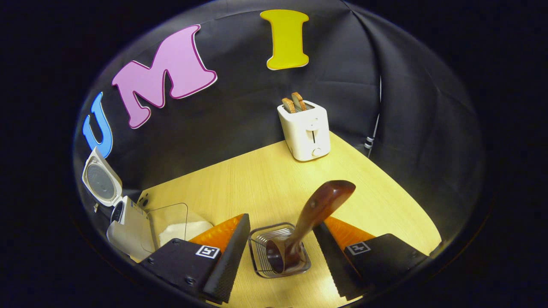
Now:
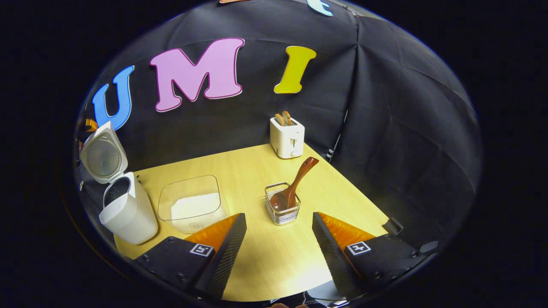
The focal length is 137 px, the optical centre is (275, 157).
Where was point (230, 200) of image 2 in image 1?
hidden
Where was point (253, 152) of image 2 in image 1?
[261, 156]
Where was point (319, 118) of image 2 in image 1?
[345, 96]
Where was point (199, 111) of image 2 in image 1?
[175, 116]
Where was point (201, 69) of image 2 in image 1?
[157, 70]
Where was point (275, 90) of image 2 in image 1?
[270, 67]
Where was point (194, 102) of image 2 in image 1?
[164, 108]
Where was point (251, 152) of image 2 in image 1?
[259, 156]
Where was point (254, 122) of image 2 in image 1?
[259, 115]
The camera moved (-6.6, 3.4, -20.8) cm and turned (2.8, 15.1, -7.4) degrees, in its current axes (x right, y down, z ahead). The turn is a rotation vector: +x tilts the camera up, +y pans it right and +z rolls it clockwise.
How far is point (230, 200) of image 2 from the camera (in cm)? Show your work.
Same point in image 1: hidden, so can't triangulate
Depth: about 43.1 cm
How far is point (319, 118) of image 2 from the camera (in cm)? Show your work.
Same point in image 1: (345, 96)
Lens distortion: too large to triangulate
Depth: about 71.0 cm
